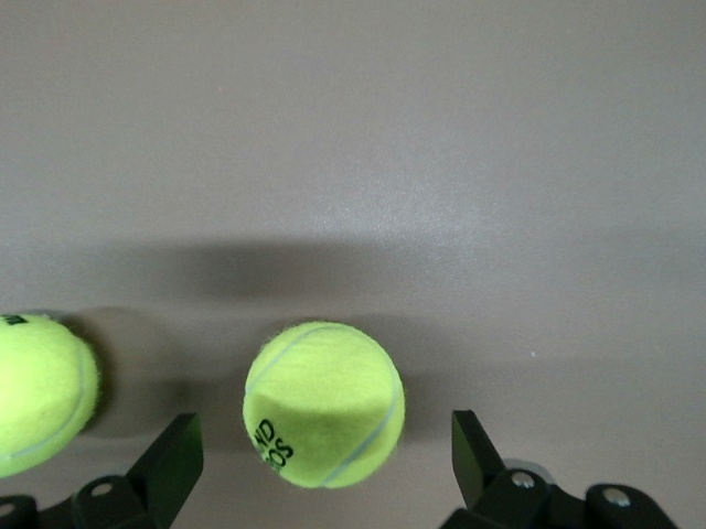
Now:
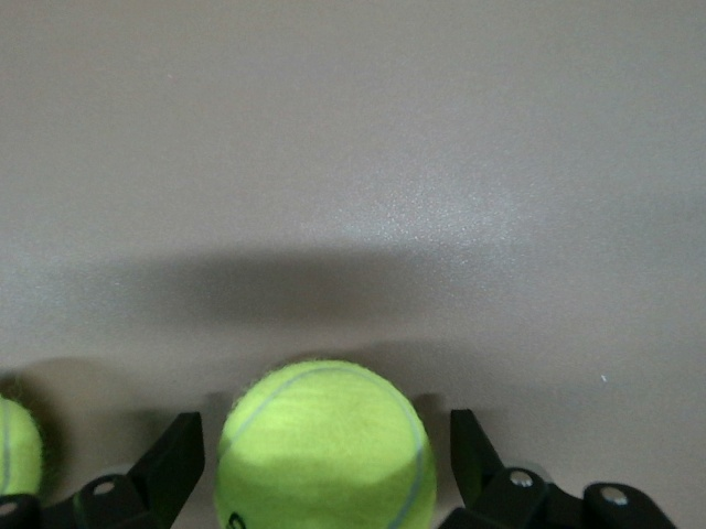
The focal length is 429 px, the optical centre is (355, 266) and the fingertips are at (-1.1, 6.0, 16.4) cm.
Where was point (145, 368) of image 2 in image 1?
[180, 320]
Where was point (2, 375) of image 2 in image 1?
[66, 315]
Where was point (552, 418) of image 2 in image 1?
[492, 381]
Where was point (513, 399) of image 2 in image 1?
[465, 365]
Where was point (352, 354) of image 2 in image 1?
[348, 321]
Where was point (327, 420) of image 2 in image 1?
[334, 360]
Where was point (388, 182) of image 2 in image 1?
[386, 191]
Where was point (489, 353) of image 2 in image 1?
[450, 329]
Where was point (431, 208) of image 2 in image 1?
[417, 215]
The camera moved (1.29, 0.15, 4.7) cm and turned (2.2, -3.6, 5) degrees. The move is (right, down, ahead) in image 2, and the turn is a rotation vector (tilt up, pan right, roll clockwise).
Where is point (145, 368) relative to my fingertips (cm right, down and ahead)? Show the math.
Match in image 1: (180, 320)
Lens distortion: small
Corrected for the turn = (180, 320) rotated by (-2.2, 3.6, -5) degrees = (216, 349)
Parallax in x = 216 − 145 = 71 px
Pixels from centre = 216 − 355 = -139 px
Depth = (focal length × move right − pixels from centre × move ahead) / parallax = (429 × 1.29 − (-139) × 4.7) / 71 = (553.41 − (-653.3)) / 71 = 1206.71 / 71 = 17.0 cm
Right of the camera = (x − centre x) × depth / focal length = (145 − 355) × 17.0 / 429 = -8.3 cm
Down from the camera = (y − centre y) × depth / focal length = (368 − 266) × 17.0 / 429 = 4.0 cm
From the fingertips = (right, down, depth) − fingertips = (-8.3, 4.0, 17.0) − (-1.1, 6.0, 16.4) = (-7.2, -2.0, 0.6) cm
If I closed now, would that point be between the fingertips? no
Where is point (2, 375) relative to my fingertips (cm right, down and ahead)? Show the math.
Match in image 1: (66, 315)
Lens distortion: small
Corrected for the turn = (66, 315) rotated by (-2.2, 3.6, -5) degrees = (108, 353)
Parallax in x = 108 − 2 = 106 px
Pixels from centre = 108 − 355 = -247 px
Depth = (focal length × move right − pixels from centre × move ahead) / parallax = (429 × 1.29 − (-247) × 4.7) / 106 = (553.41 − (-1160.9)) / 106 = 1714.31 / 106 = 16.2 cm
Right of the camera ≈ -13.5 cm
Down from the camera ≈ 4.2 cm
From the fingertips = (right, down, depth) − fingertips = (-13.5, 4.2, 16.2) − (-1.1, 6.0, 16.4) = (-12.4, -1.8, -0.2) cm
If I closed now, would that point be between the fingertips? no
